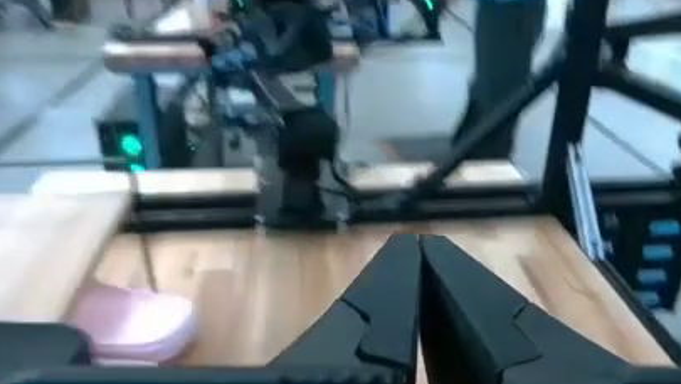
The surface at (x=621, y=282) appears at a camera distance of 62 cm.
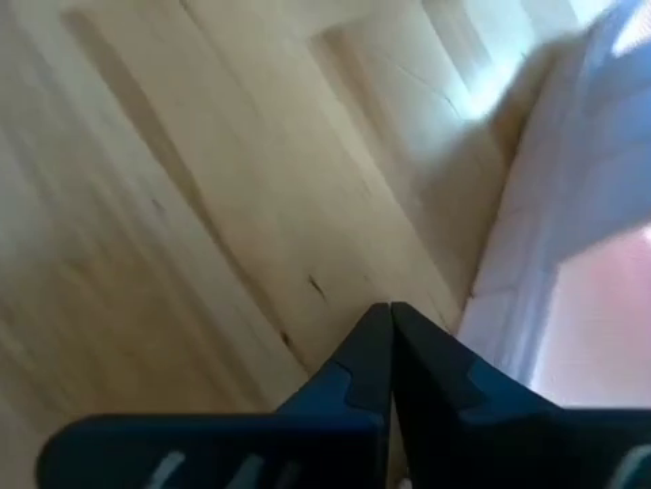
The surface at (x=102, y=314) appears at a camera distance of 9 cm.
